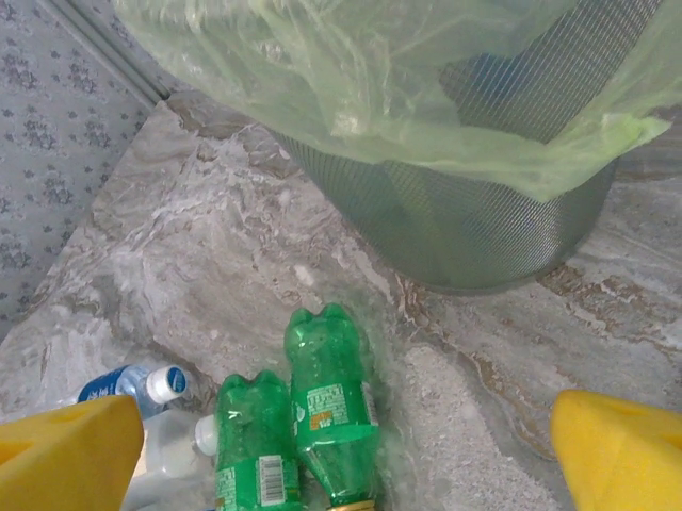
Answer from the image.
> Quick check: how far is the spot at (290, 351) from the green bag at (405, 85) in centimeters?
roughly 25.4 centimetres
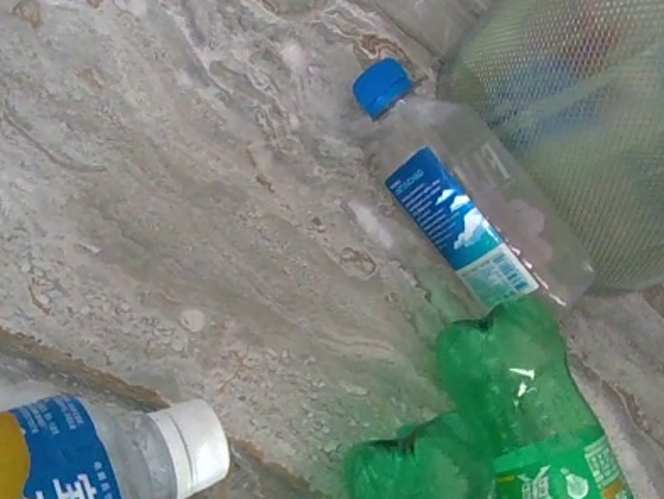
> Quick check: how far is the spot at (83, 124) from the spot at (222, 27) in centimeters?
roughly 10.4 centimetres
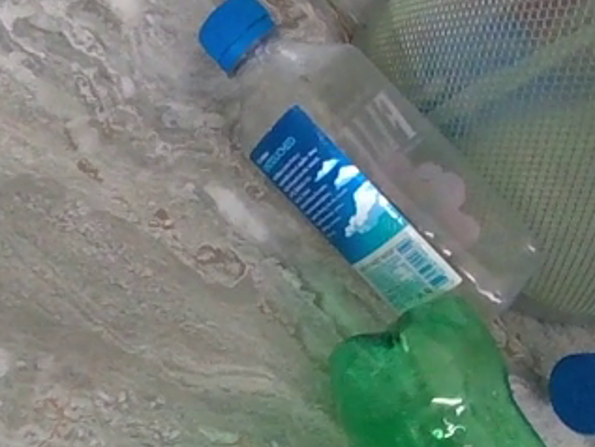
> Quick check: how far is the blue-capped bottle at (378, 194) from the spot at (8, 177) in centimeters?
roughly 13.7 centimetres
